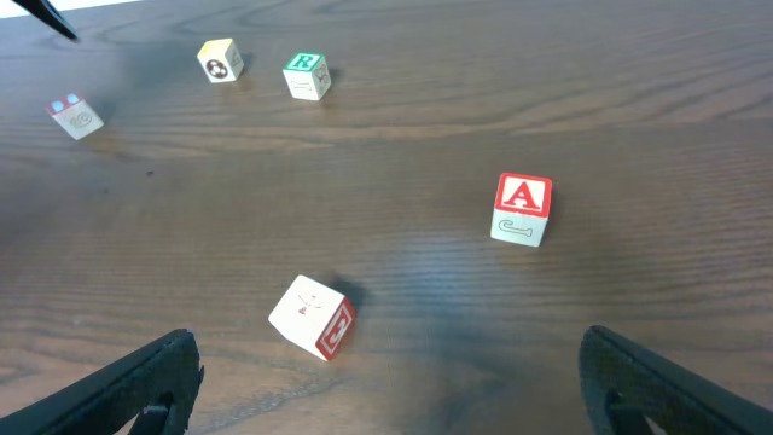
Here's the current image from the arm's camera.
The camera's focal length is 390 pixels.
Current distance from fingertips to the cube @ [522, 206]?
A) 15.5 cm B) 7.9 cm
A
